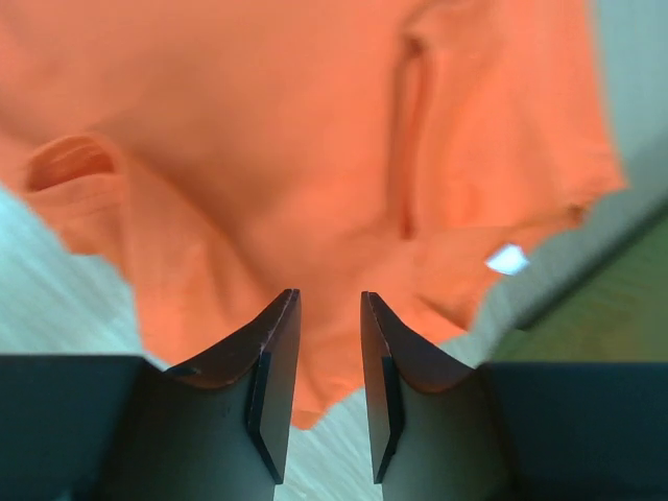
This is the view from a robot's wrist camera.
Question: Can I get the width of the small white neck label? Answer in a sentence.
Answer: It measures about 2.7 cm.

Question: Which is the more distant of the small white neck label and the orange t-shirt? Answer in a sentence.
Answer: I think the small white neck label.

